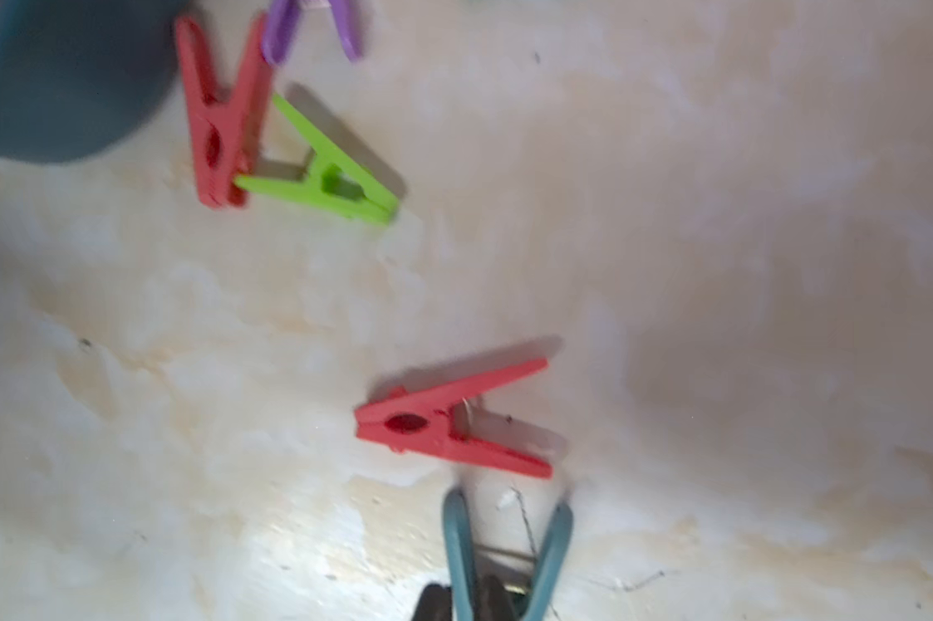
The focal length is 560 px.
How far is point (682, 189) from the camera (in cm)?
16.1
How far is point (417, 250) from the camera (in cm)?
17.1
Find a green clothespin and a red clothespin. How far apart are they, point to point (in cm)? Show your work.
Green clothespin: at (335, 184), depth ≈ 17.1 cm
Red clothespin: at (224, 122), depth ≈ 16.7 cm
Difference in the image plane ≈ 3.6 cm
Depth difference = 17.1 - 16.7 = 0.4 cm
Distance = √(difference in the image plane² + depth difference²) = √(3.6² + 0.4²) = 3.6 cm
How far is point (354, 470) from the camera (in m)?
0.171
